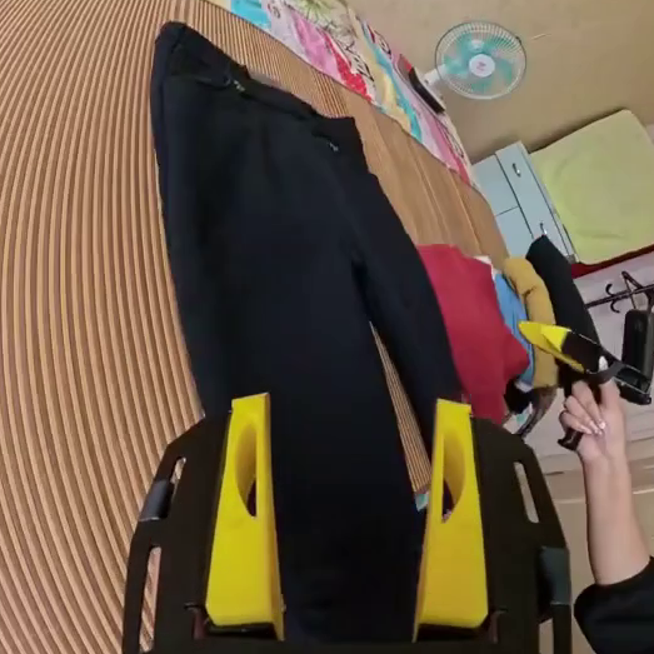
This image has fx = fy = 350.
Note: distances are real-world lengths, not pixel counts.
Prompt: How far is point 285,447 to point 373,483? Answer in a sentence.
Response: Measured point to point, point 285,447 and point 373,483 are 0.10 meters apart.

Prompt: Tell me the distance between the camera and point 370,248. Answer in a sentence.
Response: The distance between the lens and point 370,248 is 0.42 meters.

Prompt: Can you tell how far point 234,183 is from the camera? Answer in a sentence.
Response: The depth of point 234,183 is 0.34 meters.

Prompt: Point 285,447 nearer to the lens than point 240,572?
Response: nope

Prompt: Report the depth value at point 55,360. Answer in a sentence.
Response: Point 55,360 appears at a camera distance of 0.19 meters.

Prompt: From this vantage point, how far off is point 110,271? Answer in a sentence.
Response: Point 110,271 lies at roughly 0.24 meters from the camera.

